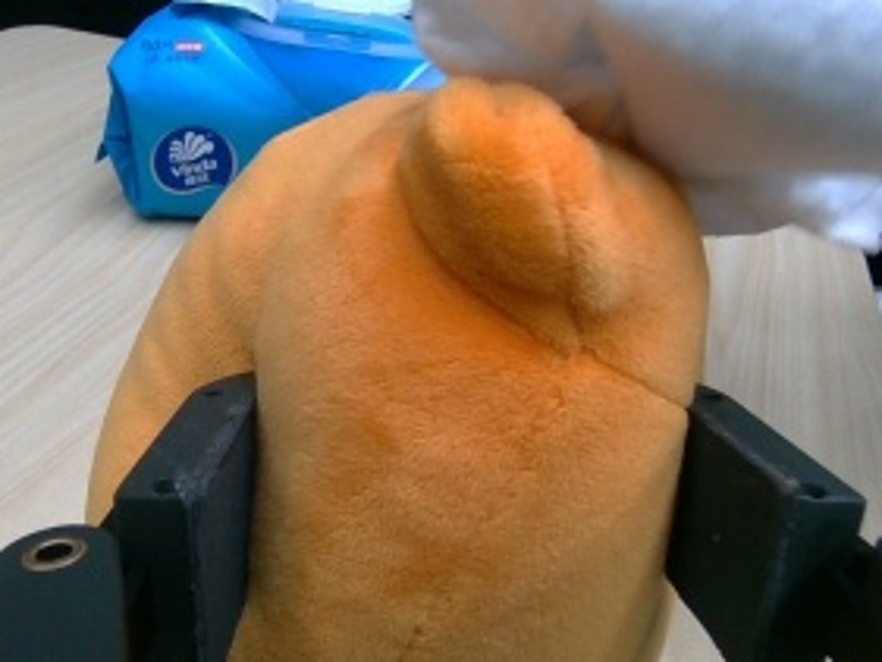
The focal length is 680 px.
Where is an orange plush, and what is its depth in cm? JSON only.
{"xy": [441, 268], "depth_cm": 7.5}
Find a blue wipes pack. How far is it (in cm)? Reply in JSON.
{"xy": [227, 73], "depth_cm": 27.8}
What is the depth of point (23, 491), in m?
0.195
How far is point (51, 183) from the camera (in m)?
0.334
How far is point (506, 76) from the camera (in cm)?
7.4
